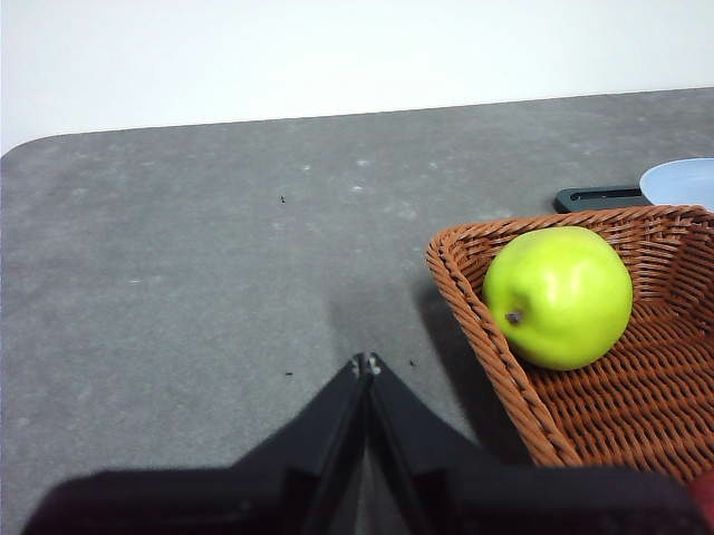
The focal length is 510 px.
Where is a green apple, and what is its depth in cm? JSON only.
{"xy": [556, 284], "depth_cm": 24.0}
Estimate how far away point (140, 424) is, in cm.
26.9
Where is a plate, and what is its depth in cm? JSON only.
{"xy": [683, 181], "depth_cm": 46.4}
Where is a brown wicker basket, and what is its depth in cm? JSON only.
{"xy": [636, 409], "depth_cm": 25.3}
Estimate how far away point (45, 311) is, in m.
0.353
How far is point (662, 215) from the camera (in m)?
0.324
